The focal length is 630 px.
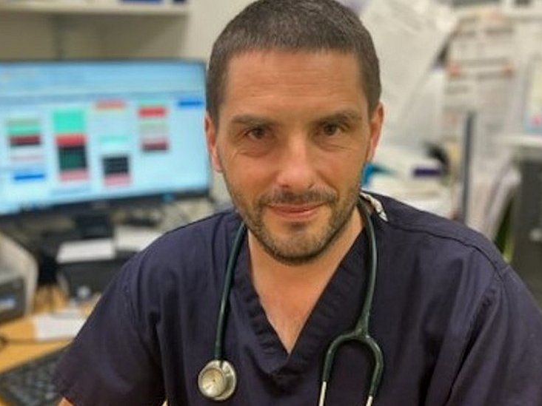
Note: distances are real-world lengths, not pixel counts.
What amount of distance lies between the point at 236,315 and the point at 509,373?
367 mm

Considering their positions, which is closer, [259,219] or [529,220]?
[259,219]

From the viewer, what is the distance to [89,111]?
60.6 inches

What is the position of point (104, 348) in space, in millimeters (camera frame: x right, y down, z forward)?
(-247, 216, 940)

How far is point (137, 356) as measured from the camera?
93 centimetres

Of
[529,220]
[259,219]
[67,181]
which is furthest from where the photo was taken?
[67,181]

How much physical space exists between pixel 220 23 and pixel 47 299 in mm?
858

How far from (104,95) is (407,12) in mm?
824

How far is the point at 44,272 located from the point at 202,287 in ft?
2.57

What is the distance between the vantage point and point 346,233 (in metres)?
0.88

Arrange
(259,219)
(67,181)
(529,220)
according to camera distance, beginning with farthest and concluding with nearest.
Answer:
(67,181) > (529,220) > (259,219)

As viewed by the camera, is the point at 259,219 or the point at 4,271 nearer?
the point at 259,219

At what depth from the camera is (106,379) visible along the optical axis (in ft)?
3.03

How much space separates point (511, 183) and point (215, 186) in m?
0.83

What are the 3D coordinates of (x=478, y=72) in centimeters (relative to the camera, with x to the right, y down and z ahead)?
(51, -32, 156)

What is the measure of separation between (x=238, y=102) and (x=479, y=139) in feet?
3.18

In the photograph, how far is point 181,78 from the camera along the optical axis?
1643mm

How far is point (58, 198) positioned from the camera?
5.07ft

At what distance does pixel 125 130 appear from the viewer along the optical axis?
1.59 metres

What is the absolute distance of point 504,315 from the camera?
2.55ft

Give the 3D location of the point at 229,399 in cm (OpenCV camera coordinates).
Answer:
(-6, 27, 86)

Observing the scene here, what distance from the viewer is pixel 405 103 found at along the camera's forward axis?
68.1 inches

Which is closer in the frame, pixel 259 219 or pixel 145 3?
pixel 259 219
